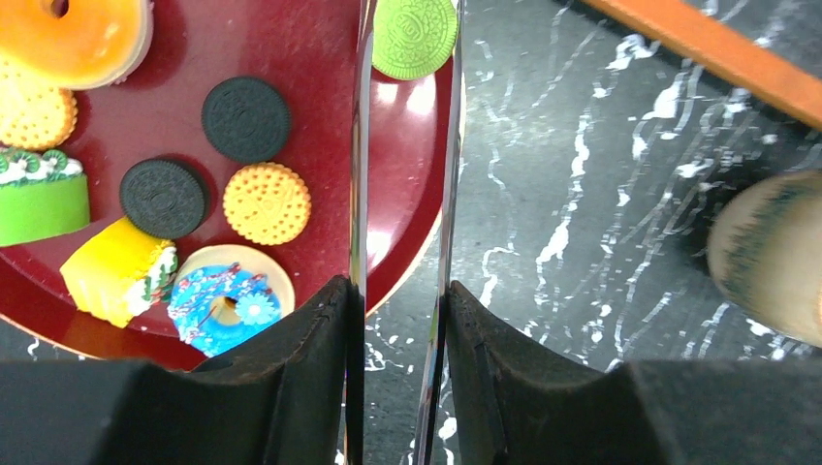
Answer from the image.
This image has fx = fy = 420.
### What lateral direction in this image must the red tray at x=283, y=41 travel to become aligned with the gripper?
right

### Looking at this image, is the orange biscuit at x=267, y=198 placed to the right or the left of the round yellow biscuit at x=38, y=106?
right

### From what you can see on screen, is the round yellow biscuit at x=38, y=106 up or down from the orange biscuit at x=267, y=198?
up

